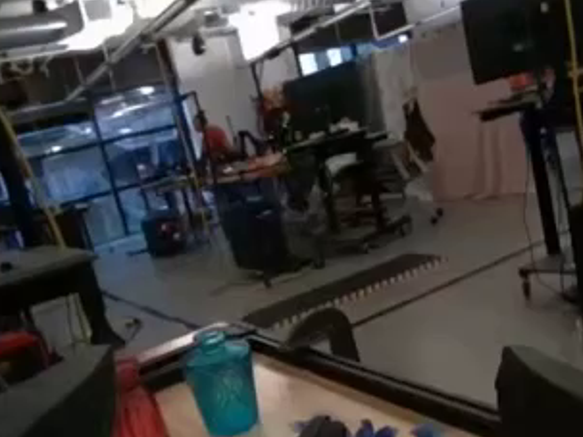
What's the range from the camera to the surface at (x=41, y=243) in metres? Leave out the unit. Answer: 1.42
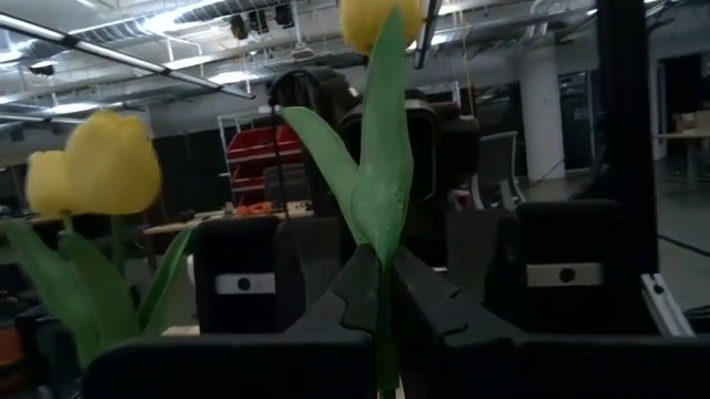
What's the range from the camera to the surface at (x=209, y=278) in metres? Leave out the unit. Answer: 0.18
